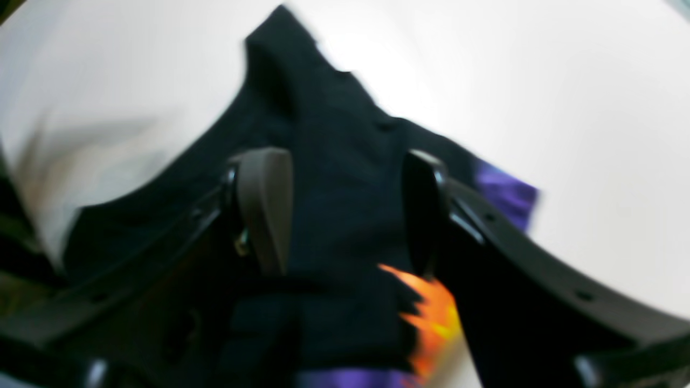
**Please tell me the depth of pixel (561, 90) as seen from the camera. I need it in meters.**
0.267 m

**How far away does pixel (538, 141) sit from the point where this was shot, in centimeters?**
24.5 cm

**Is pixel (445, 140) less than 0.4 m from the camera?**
yes

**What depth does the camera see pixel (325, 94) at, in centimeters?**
26.0 cm

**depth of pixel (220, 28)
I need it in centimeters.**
30.4 cm

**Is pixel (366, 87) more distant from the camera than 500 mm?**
no

